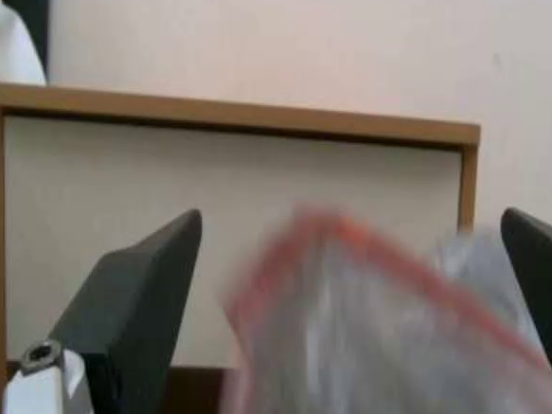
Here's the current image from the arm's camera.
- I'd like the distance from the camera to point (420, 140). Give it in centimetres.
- Around 35.5 centimetres.
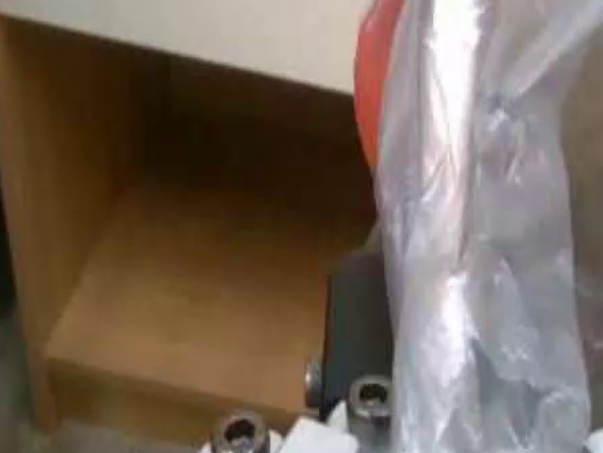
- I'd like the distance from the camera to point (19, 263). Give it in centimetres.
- Around 46.8 centimetres.
